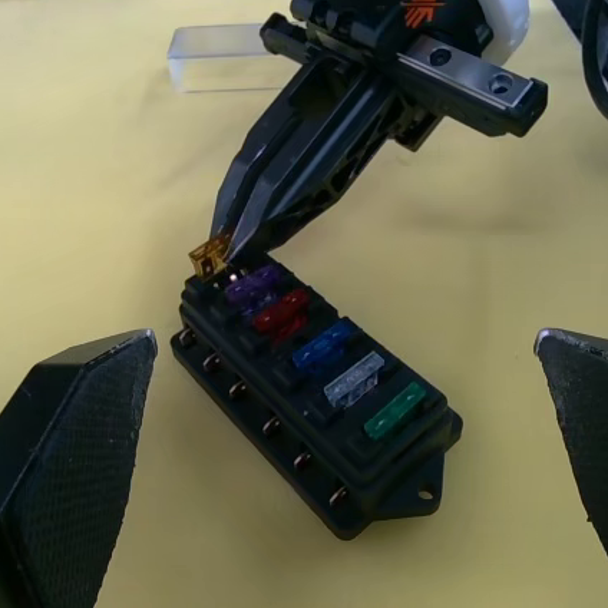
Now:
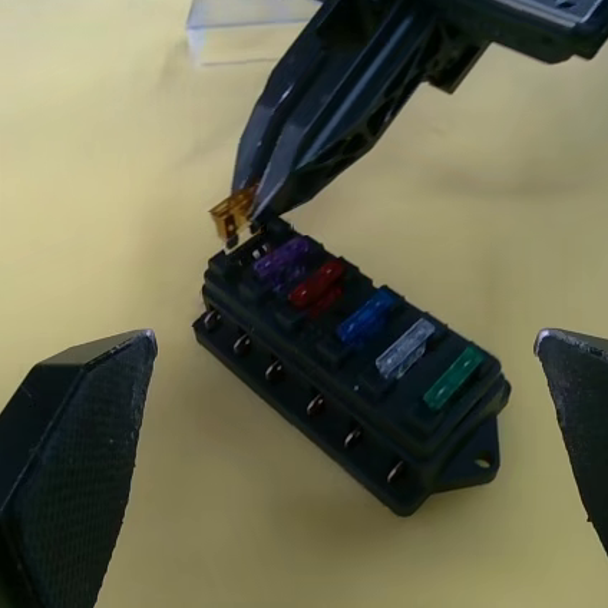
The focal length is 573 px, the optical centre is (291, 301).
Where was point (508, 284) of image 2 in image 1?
[472, 318]
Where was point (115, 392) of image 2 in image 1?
on the gripper
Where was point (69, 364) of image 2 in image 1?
on the gripper
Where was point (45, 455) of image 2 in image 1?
on the gripper
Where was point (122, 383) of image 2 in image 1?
on the gripper
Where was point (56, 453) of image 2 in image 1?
on the gripper
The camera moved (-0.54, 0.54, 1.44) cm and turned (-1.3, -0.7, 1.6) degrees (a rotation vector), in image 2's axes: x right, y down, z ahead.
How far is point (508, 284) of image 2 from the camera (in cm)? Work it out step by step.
Match in image 1: (472, 318)
Lens distortion: small
With the camera's turn undone = (472, 318) rotated by (1.3, 0.7, -1.6) degrees = (480, 300)
Disparity in x = 480 - 508 = -28 px
Pixels from centre = 480 - 291 = 189 px
Depth = (focal length * move right - pixels from centre * move ahead) / disparity = (573 * (-0.54) - 189 * 1.44) / (-28) = (-309.42 - 272.16) / (-28) = -581.58 / (-28) = 20.8 cm
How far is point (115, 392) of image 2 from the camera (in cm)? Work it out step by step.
Match in image 1: it moves with the camera, so can't triangulate
Depth by eye ≈ 8.5 cm
